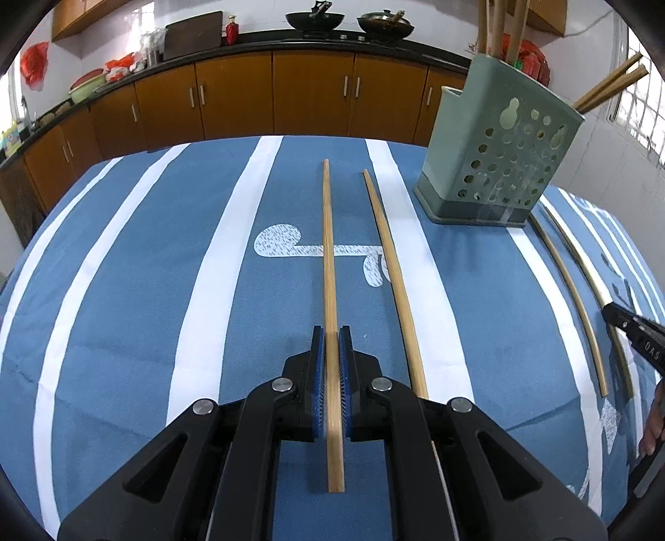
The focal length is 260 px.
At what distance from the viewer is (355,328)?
0.447 ft

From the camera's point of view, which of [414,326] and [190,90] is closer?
[414,326]

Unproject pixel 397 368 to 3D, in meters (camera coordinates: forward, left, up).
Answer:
(0.123, -0.034, -0.051)

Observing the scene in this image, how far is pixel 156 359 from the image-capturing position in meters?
0.111

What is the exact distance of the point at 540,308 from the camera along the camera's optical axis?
0.496ft

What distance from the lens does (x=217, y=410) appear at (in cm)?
6.1

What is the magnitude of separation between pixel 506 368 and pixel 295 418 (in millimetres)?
132

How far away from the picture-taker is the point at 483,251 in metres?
0.186

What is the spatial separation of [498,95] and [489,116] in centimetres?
1.7

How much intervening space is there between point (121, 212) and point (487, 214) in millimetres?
353

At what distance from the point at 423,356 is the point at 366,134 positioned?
1.349 meters

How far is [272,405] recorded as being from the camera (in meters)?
0.065

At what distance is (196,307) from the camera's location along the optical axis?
13.6cm

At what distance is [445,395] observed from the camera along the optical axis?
0.113 m

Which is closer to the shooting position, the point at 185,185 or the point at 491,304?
the point at 491,304

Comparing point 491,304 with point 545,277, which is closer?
point 491,304

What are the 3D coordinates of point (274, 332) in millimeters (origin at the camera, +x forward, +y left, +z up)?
(131, 30, -33)

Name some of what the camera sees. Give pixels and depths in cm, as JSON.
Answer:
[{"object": "chopstick", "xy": [329, 266], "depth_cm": 15.9}, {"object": "striped tablecloth", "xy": [137, 291], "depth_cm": 13.7}, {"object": "green perforated holder", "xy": [499, 150], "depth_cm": 14.7}]
